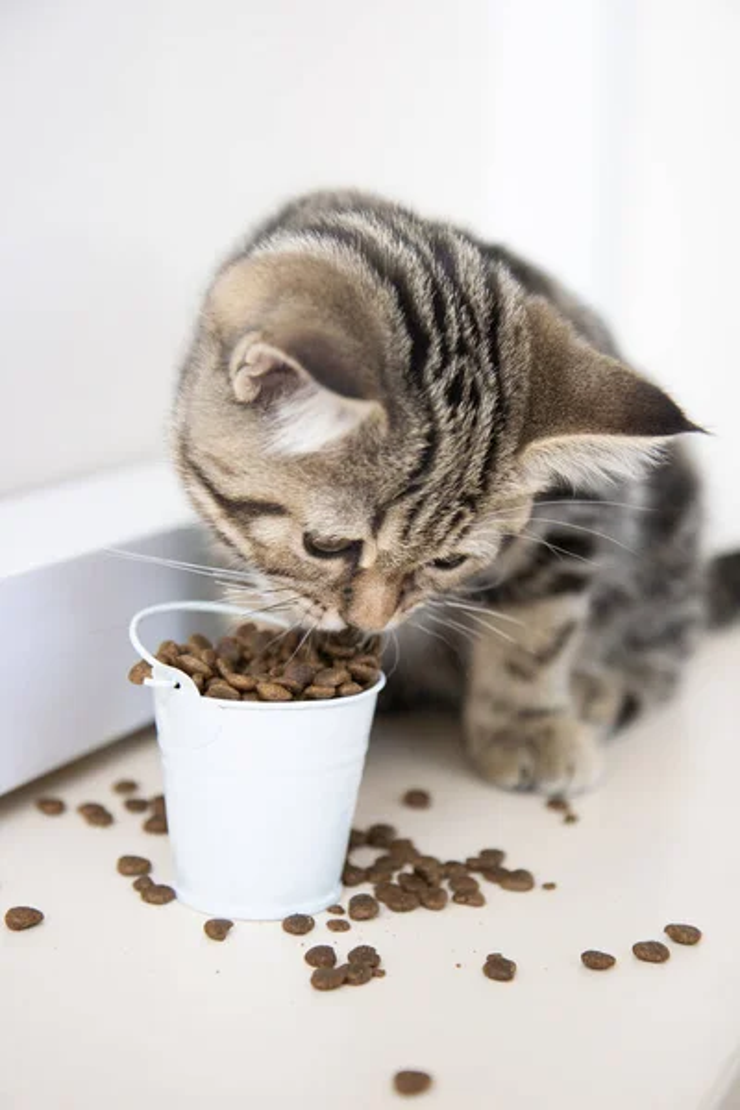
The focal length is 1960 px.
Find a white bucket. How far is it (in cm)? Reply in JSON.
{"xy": [256, 790], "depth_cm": 49.5}
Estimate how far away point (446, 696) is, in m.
0.65
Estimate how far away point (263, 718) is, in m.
0.49
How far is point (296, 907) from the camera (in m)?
0.51
